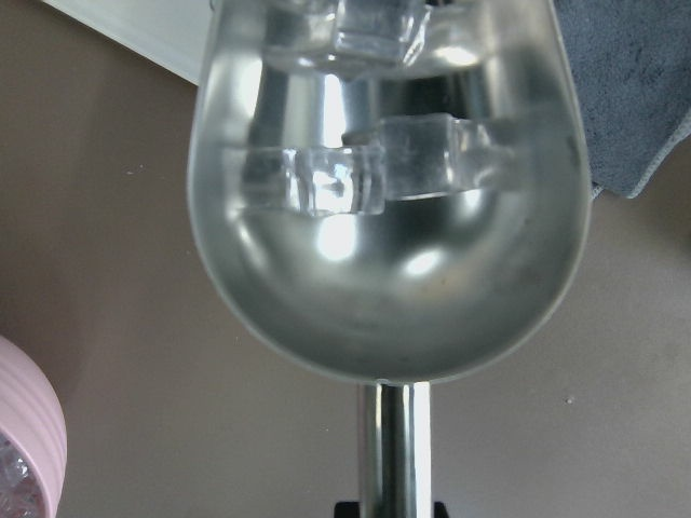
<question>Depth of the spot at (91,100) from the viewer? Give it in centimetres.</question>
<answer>Depth: 28.0 cm.</answer>
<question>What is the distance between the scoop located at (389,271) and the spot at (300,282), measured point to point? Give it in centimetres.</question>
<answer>Roughly 2.0 cm in a straight line.</answer>
